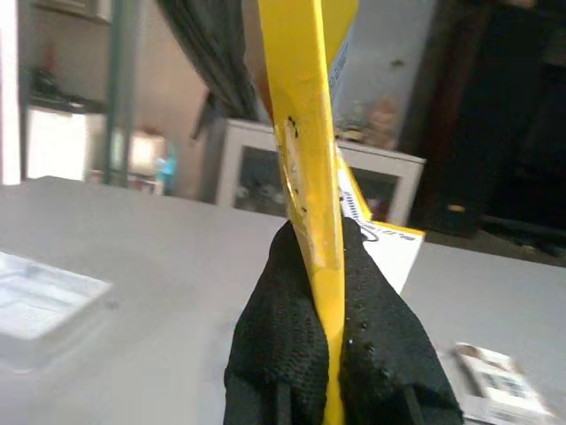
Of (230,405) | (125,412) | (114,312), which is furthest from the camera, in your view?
(114,312)

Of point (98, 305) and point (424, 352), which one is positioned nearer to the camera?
point (424, 352)

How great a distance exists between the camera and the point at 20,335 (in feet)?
0.921

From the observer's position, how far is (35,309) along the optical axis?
34.9cm

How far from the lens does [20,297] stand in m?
0.357

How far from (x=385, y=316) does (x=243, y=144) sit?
3.758ft

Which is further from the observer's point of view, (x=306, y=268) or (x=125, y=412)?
(x=125, y=412)

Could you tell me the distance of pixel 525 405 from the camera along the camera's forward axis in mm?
345

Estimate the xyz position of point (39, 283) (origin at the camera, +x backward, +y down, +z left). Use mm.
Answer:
(-366, 73, 254)

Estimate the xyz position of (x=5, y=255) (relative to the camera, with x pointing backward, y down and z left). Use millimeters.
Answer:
(-375, 45, 296)

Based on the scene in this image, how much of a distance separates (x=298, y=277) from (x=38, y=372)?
32.9 cm

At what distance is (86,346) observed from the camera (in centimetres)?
33.1

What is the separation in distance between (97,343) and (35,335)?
0.196 feet

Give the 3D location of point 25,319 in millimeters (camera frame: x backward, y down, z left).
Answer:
(-335, 101, 246)

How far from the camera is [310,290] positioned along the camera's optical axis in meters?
0.063

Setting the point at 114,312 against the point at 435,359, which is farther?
the point at 114,312

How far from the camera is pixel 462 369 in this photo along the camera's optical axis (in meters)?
0.401

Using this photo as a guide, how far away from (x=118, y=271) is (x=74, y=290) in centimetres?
10.8

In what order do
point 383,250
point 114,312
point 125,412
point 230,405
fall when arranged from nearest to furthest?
point 230,405
point 383,250
point 125,412
point 114,312

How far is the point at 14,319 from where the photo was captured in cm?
33.3

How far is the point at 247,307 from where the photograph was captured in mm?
67

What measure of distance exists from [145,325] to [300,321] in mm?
366

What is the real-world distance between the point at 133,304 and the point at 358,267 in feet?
1.305
